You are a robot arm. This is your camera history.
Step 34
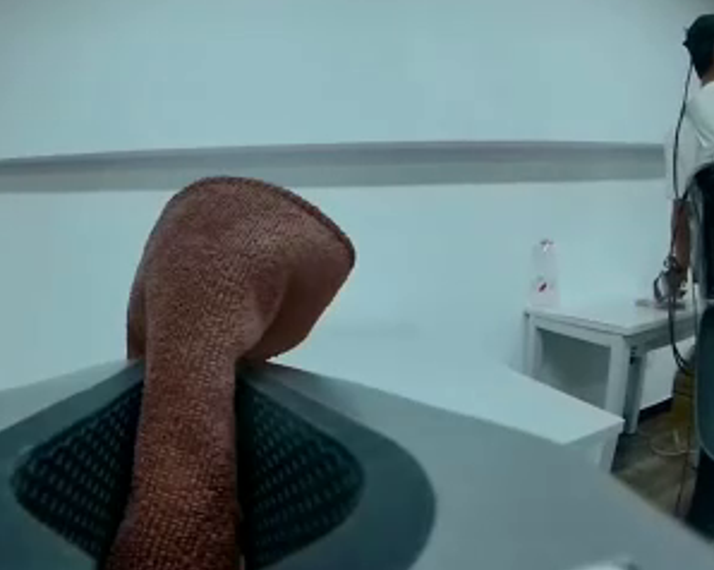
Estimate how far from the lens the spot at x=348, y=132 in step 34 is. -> About 1.3 metres.
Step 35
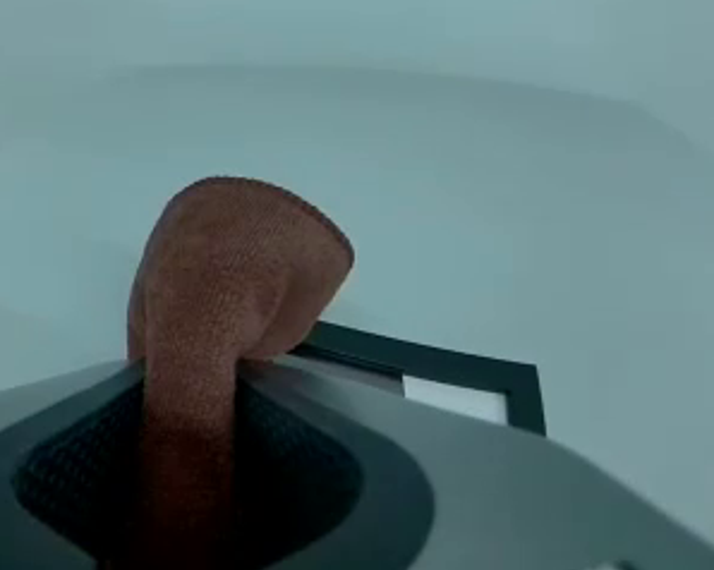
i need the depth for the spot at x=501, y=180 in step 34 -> About 1.6 metres.
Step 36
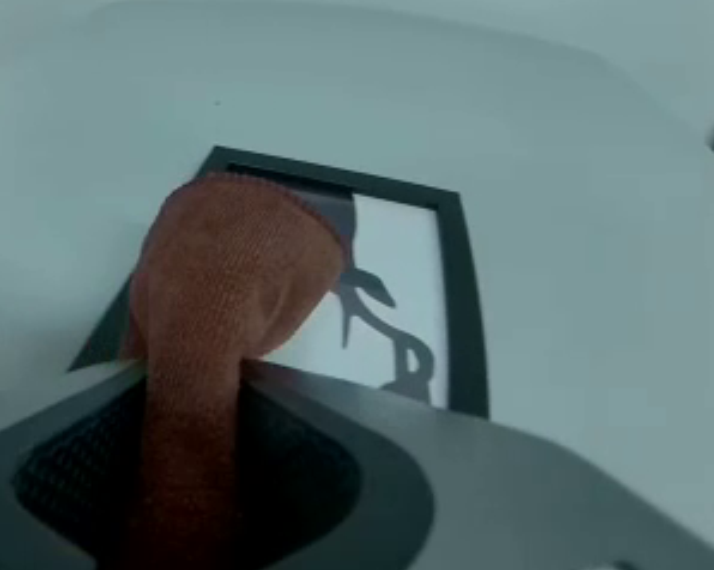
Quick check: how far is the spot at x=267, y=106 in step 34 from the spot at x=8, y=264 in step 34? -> About 1.4 metres.
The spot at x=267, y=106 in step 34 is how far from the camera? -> About 1.2 metres.
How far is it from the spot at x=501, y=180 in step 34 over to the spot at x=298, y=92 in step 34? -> About 1.0 metres.
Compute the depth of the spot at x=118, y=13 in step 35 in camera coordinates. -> About 0.5 metres.
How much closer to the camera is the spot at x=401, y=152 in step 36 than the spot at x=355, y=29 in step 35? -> 0.3 metres.
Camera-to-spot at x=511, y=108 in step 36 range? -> About 0.4 metres.
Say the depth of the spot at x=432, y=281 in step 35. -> About 0.2 metres.
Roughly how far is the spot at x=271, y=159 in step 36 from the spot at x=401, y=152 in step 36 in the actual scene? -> About 0.1 metres.
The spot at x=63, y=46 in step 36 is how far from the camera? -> About 0.3 metres.
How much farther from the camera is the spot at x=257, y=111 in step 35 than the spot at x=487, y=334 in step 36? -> 0.2 metres.
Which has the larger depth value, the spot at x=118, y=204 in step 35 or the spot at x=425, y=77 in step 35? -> The spot at x=425, y=77 in step 35.
